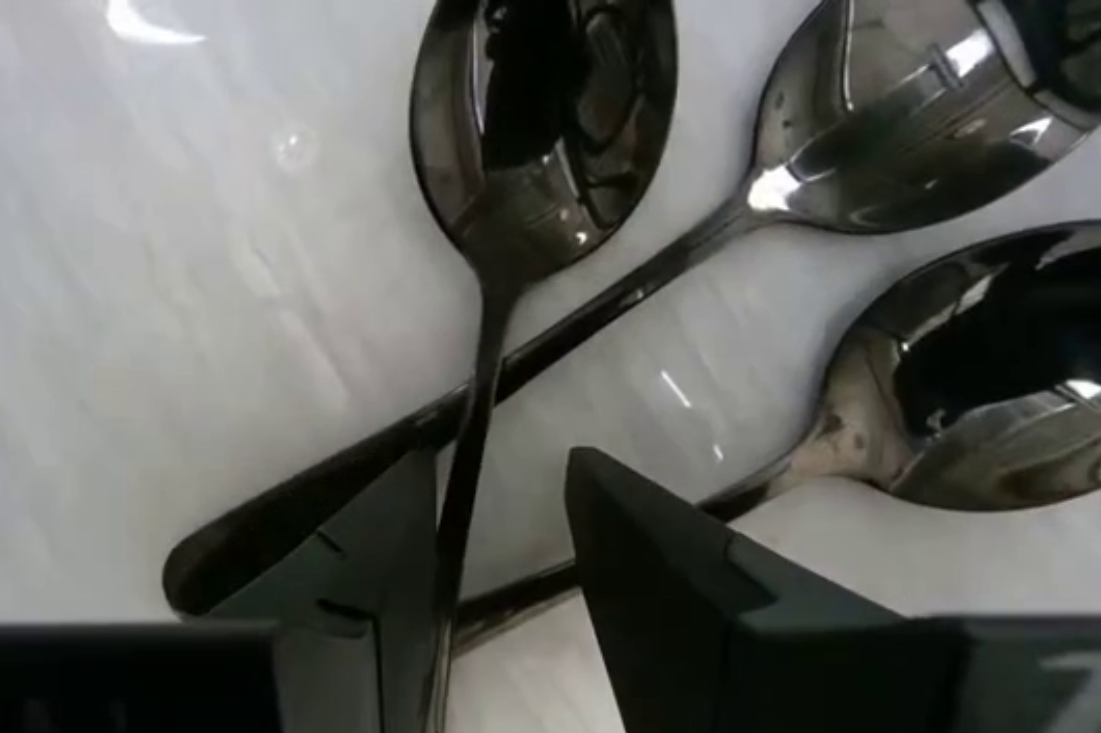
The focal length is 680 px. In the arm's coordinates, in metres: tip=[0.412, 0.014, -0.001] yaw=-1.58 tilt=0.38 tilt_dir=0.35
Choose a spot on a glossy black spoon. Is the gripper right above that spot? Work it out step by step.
Glossy black spoon: pixel (547, 104)
Where the gripper would land: (521, 487)
Offset right in the image ≈ 0.004 m
Offset up in the image ≈ 0.056 m
Image right, in the arm's axes = (cos(yaw), sin(yaw)) = (cos(-1.58), sin(-1.58)) = (-0.009, -1.000)
Image up, in the arm's axes = (-sin(yaw), cos(yaw)) = (1.000, -0.009)
Move = offset right × image right + offset up × image up = 0.004 × (-0.009, -1.000) + 0.056 × (1.000, -0.009) = (0.056, -0.005) m
Goal = tip + move = (0.412, 0.014) + (0.056, -0.005) = (0.468, 0.009) m
Distance to move = √(0.056² + (-0.005)²) = 0.056 m
Lined up (within 0.02 m)? 0.056 ≥ 0.02, so no
